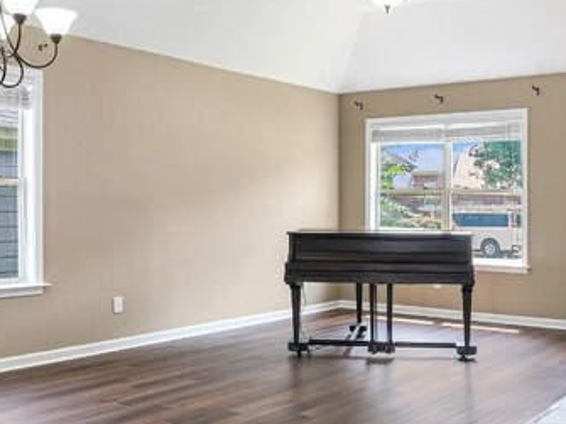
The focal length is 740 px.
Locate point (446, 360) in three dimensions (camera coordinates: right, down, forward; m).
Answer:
(1.24, 1.12, 5.45)

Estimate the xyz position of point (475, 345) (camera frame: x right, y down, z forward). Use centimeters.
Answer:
(161, 111, 599)

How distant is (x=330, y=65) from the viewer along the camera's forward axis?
811cm

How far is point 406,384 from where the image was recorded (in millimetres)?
4734

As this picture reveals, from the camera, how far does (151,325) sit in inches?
257

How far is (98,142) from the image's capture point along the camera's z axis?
6.15 m

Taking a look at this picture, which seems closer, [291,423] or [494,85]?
[291,423]

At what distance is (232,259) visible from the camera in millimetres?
7305

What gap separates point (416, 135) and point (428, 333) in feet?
8.00

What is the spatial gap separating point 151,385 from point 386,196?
430cm

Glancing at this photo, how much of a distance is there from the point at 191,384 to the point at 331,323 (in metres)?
2.71

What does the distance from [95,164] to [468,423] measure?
3.70m

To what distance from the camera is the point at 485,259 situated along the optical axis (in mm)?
7647

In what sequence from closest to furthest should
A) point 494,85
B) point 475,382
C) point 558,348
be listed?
point 475,382, point 558,348, point 494,85

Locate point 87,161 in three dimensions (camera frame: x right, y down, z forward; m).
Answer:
(-1.54, -0.39, 6.06)

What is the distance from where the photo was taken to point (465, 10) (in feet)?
22.9

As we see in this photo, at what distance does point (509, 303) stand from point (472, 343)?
149cm

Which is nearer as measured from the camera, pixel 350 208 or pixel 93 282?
pixel 93 282

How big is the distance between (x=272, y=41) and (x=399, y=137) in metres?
1.89

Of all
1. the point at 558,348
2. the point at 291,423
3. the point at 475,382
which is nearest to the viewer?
the point at 291,423

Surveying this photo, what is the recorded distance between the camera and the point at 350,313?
8.11 m

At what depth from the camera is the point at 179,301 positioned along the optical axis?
677 cm
